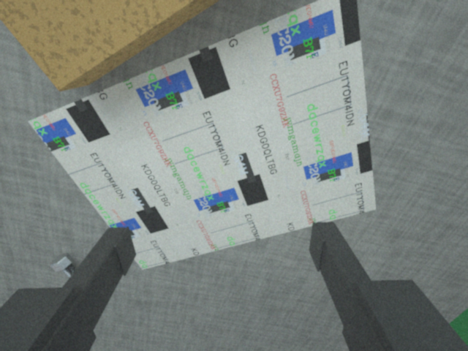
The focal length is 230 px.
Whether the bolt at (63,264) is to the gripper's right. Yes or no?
no
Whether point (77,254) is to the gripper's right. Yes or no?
no
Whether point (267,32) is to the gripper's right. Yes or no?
yes
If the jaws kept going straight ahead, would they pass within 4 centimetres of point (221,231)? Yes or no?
no
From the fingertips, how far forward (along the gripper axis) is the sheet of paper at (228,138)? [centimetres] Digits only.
11.2
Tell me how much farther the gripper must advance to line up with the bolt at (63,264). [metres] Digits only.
0.106
